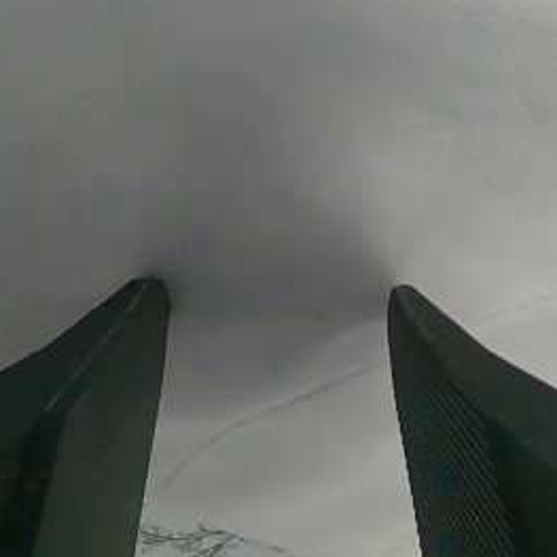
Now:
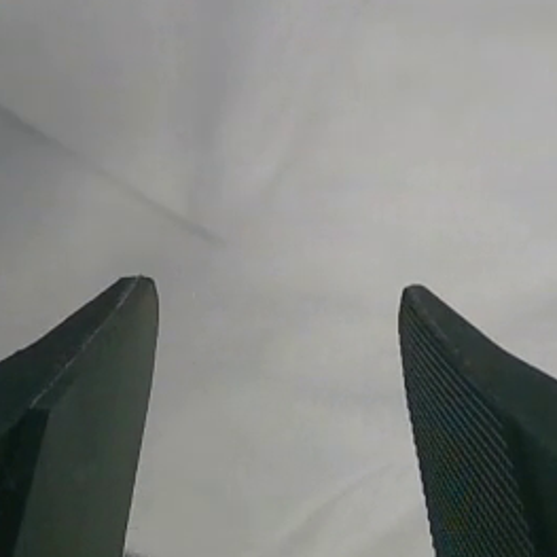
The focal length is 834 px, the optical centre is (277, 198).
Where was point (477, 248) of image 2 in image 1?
out of view
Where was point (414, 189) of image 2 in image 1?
out of view
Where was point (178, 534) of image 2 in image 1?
hidden
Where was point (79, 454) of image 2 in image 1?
on the gripper
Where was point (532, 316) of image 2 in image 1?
out of view
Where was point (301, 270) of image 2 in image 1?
out of view
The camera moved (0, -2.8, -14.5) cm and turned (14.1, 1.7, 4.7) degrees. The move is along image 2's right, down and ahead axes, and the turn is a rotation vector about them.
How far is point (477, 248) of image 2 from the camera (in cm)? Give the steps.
Same point in image 1: out of view, so can't triangulate
Depth by eye: about 27.7 cm
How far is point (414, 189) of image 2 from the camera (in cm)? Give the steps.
Same point in image 1: out of view, so can't triangulate
Depth by eye: about 26.4 cm
